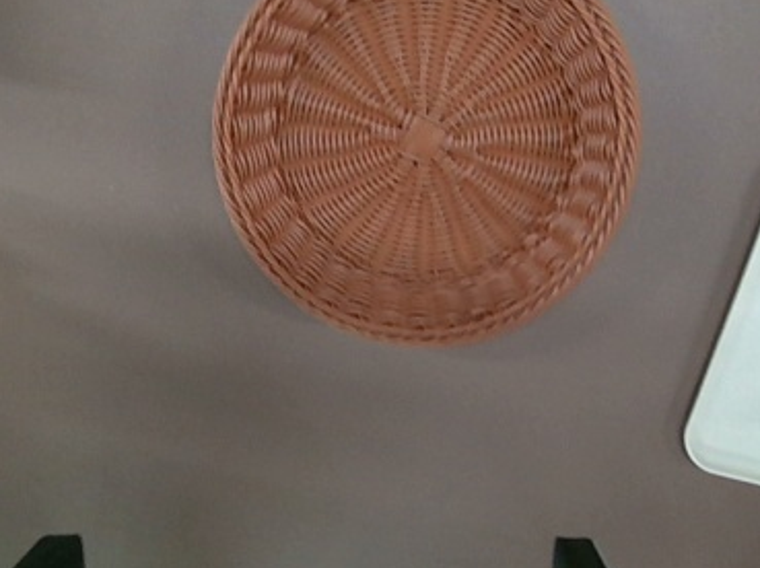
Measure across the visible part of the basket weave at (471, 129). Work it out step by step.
Actual size ≈ 28.9 cm
Edges: (215, 129), (637, 129)
Size in pixels = 637 - 215 = 422 px
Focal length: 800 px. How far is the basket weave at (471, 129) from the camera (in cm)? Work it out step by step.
Depth = focal length * actual size / size in pixels = 800 * 28.9 / 422 = 54.8 cm
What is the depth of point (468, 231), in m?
0.603
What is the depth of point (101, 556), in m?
0.706
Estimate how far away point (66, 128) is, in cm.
61.6
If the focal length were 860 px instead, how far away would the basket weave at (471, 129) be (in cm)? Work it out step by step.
Depth = focal length * actual size / size in pixels = 860 * 28.9 / 422 = 58.9 cm
